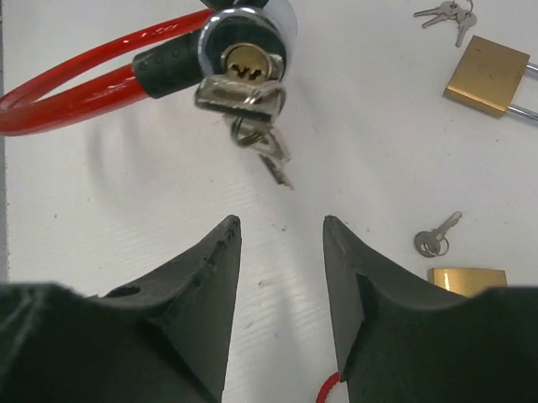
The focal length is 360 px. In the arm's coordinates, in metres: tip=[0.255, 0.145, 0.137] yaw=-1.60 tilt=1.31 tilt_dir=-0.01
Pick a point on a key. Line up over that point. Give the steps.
Key: pixel (427, 242)
Going straight down, the gripper lands at: (297, 277)
Offset right in the image ≈ 0.095 m
Offset up in the image ≈ 0.024 m
Image right, in the arm's axes = (cos(yaw), sin(yaw)) = (cos(-1.60), sin(-1.60)) = (-0.029, -1.000)
Image up, in the arm's axes = (-sin(yaw), cos(yaw)) = (1.000, -0.029)
Move = offset right · image right + offset up · image up = 0.095 · (-0.029, -1.000) + 0.024 · (1.000, -0.029) = (0.021, -0.096) m
New position = tip + move = (0.255, 0.145) + (0.021, -0.096) = (0.276, 0.049) m
Length of the move = √(0.021² + (-0.096)²) = 0.098 m
Lined up already (within 0.02 m)? 0.098 ≥ 0.02, so no
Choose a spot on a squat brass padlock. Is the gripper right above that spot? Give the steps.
Squat brass padlock: pixel (491, 69)
Going straight down, the gripper lands at: (297, 277)
Offset right in the image ≈ 0.165 m
Offset up in the image ≈ 0.164 m
Image right, in the arm's axes = (cos(yaw), sin(yaw)) = (cos(-1.60), sin(-1.60)) = (-0.029, -1.000)
Image up, in the arm's axes = (-sin(yaw), cos(yaw)) = (1.000, -0.029)
Move = offset right · image right + offset up · image up = 0.165 · (-0.029, -1.000) + 0.164 · (1.000, -0.029) = (0.159, -0.170) m
New position = tip + move = (0.255, 0.145) + (0.159, -0.170) = (0.414, -0.025) m
Length of the move = √(0.159² + (-0.170)²) = 0.233 m
Lined up (within 0.02 m)? 0.233 ≥ 0.02, so no
